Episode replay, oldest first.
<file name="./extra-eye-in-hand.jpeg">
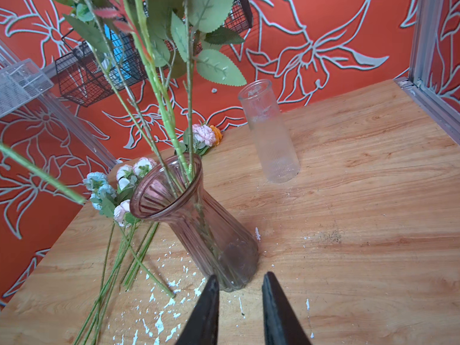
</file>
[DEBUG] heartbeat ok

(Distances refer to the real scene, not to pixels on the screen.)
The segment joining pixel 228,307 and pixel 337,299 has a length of 17 centimetres.
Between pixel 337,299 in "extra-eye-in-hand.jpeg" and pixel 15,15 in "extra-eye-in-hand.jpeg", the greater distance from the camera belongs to pixel 15,15 in "extra-eye-in-hand.jpeg".
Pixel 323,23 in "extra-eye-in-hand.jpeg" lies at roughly 50 centimetres from the camera.
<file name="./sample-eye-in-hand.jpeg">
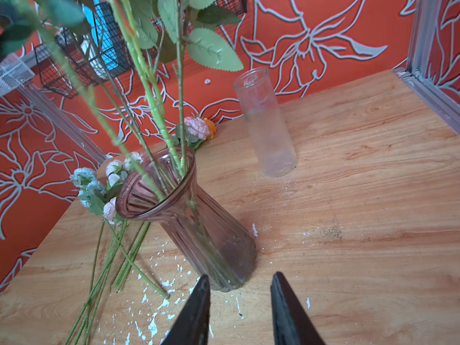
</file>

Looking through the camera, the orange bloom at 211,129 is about 65 centimetres away.
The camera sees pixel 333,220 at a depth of 33 centimetres.
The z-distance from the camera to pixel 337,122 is 47 centimetres.
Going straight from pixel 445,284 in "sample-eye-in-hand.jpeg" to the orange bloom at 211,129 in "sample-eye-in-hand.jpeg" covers 59 centimetres.
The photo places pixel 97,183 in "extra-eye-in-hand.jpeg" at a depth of 72 centimetres.
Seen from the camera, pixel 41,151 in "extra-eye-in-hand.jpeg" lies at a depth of 78 centimetres.
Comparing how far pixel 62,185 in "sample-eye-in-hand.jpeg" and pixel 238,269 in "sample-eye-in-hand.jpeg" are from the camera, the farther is pixel 62,185 in "sample-eye-in-hand.jpeg".
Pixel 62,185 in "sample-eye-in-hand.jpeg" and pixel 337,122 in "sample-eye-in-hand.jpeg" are 99 centimetres apart.
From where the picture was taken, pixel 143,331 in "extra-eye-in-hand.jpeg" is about 37 centimetres away.
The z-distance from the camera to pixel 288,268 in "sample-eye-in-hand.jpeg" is 31 centimetres.
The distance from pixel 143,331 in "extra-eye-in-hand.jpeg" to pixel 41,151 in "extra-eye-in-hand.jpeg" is 76 centimetres.
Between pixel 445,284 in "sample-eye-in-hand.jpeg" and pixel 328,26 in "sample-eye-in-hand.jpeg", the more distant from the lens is pixel 328,26 in "sample-eye-in-hand.jpeg".
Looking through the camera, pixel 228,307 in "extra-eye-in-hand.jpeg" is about 33 centimetres away.
